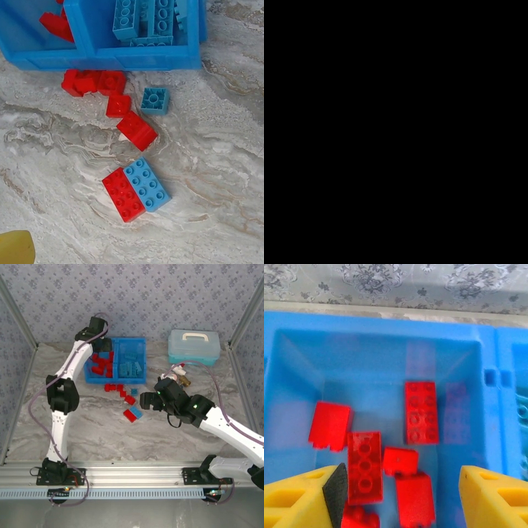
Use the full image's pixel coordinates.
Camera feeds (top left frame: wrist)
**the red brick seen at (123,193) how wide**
3.0 centimeters

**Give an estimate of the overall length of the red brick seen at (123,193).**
6.5 centimeters

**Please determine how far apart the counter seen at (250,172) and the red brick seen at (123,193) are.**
15.6 centimeters

